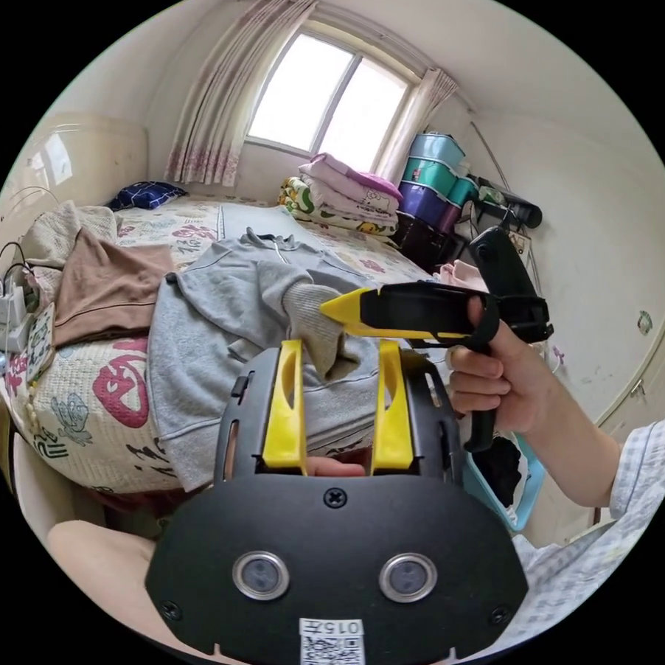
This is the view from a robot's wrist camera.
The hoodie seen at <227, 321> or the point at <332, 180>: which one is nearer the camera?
hoodie seen at <227, 321>

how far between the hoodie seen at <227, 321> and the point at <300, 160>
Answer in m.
2.53

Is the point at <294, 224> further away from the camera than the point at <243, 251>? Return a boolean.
True

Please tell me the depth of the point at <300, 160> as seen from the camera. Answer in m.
1.96

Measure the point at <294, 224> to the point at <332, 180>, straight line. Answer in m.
0.58

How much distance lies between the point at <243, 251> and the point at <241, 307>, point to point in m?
0.41

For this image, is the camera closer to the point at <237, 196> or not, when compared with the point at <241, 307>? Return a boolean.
False

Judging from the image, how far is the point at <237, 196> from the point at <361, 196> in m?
1.44

